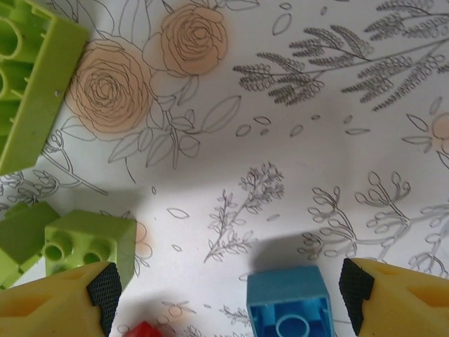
Which way is the blue lego from the fingertips, left or right, and how far, in inches? No need to be exact.
=> 1in right.
